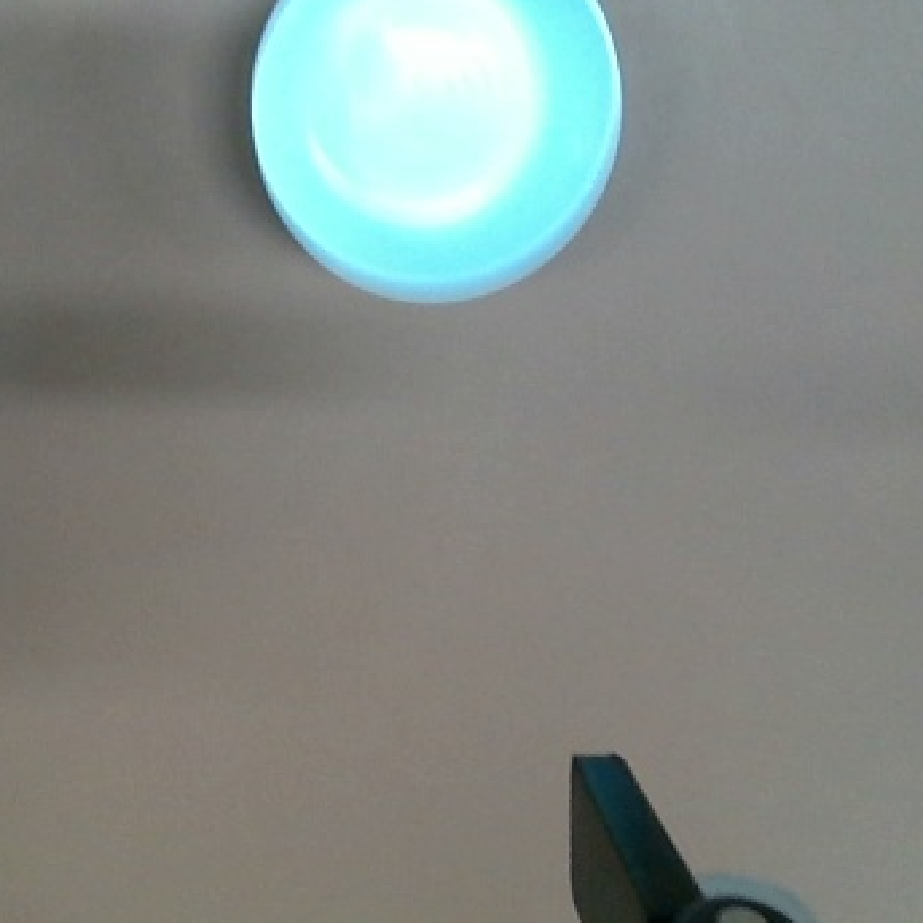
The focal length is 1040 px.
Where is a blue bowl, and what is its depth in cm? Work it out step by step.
Location: (438, 100)
Edge pixels: (253, 103), (621, 103)
Apparent span = 621 - 253 = 368 px
Actual span: about 12.3 cm
Distance from the camera = focal length * actual span / apparent span = 1040 * 12.3 / 368 = 34.8 cm
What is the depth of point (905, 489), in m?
0.438
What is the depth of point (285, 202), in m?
0.360
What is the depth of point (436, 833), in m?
0.489
